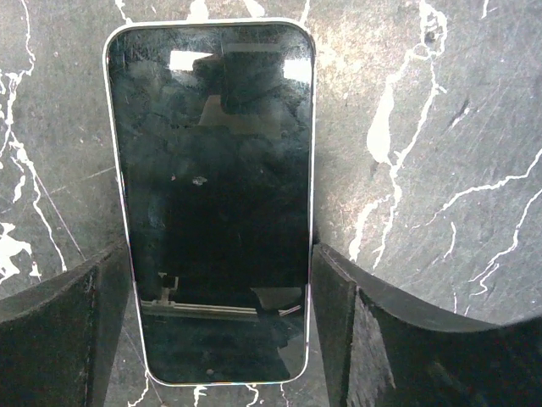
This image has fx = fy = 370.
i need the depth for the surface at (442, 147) The camera is separated from the surface at (442, 147) by 0.143m.
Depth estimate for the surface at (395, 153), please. Looking through the camera, the surface at (395, 153) is about 0.142m away.
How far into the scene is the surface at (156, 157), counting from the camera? The surface at (156, 157) sits 0.130m from the camera.
